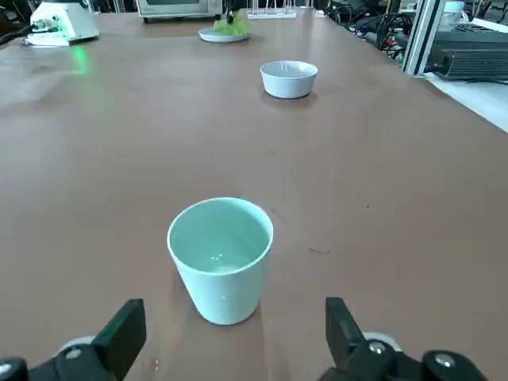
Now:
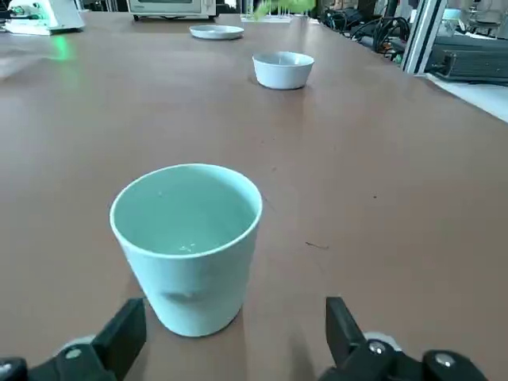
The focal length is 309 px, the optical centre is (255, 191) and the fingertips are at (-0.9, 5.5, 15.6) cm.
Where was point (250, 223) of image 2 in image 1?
[264, 247]
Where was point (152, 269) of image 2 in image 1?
[198, 281]
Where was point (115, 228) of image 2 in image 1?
[171, 252]
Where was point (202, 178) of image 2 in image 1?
[226, 208]
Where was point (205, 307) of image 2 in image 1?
[232, 305]
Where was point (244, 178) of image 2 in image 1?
[258, 209]
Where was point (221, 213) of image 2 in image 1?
[242, 233]
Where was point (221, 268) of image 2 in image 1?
[245, 281]
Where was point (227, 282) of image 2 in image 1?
[249, 289]
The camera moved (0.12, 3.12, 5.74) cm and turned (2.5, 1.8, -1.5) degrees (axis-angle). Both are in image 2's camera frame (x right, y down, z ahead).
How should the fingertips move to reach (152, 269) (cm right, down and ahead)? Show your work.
Same point in image 1: (198, 281)
Lens distortion: small
Without the rotation = (198, 281) rotated by (-2.5, -1.8, 1.5) degrees = (184, 295)
Parallax in x = 184 - 152 = 32 px
Pixels from centre = 184 - 255 = -71 px
Depth = (focal length * move right - pixels from centre * move ahead) / parallax = (309 * 0.12 - (-71) * 5.74) / 32 = (37.08 - (-407.54)) / 32 = 444.62 / 32 = 13.9 cm
Right of the camera = (x - centre x) * depth / focal length = (152 - 255) * 13.9 / 309 = -4.6 cm
Down from the camera = (y - centre y) * depth / focal length = (269 - 191) * 13.9 / 309 = 3.5 cm
From the fingertips = (right, down, depth) - fingertips = (-4.6, 3.5, 13.9) - (-0.9, 5.5, 15.6) = (-3.7, -2.0, -1.7) cm
Between the fingers? no
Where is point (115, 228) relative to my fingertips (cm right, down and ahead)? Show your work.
Same point in image 1: (171, 252)
Lens distortion: small
Without the rotation = (171, 252) rotated by (-2.5, -1.8, 1.5) degrees = (158, 264)
Parallax in x = 158 - 115 = 43 px
Pixels from centre = 158 - 255 = -97 px
Depth = (focal length * move right - pixels from centre * move ahead) / parallax = (309 * 0.12 - (-97) * 5.74) / 43 = (37.08 - (-556.78)) / 43 = 593.86 / 43 = 13.8 cm
Right of the camera = (x - centre x) * depth / focal length = (115 - 255) * 13.8 / 309 = -6.3 cm
Down from the camera = (y - centre y) * depth / focal length = (228 - 191) * 13.8 / 309 = 1.7 cm
From the fingertips = (right, down, depth) - fingertips = (-6.3, 1.7, 13.8) - (-0.9, 5.5, 15.6) = (-5.4, -3.8, -1.8) cm
Between the fingers? no
